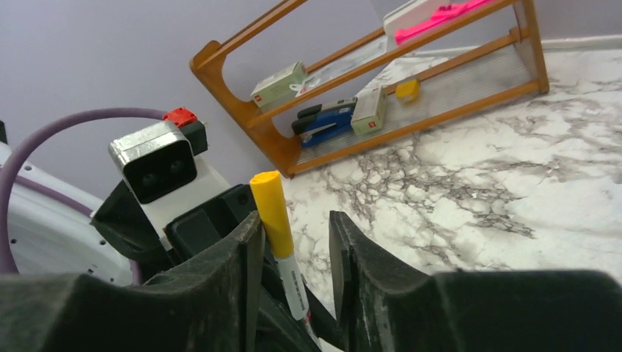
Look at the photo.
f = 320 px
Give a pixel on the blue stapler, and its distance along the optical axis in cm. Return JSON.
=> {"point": [326, 121], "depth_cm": 69.4}
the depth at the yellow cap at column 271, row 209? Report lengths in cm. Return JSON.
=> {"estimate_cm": 12.8}
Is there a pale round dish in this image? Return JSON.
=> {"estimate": false}
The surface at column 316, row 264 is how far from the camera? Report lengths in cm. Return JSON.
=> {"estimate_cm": 48.5}
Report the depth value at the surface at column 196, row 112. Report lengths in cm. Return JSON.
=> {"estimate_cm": 69.8}
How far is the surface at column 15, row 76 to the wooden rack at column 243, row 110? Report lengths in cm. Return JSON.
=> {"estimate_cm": 38.9}
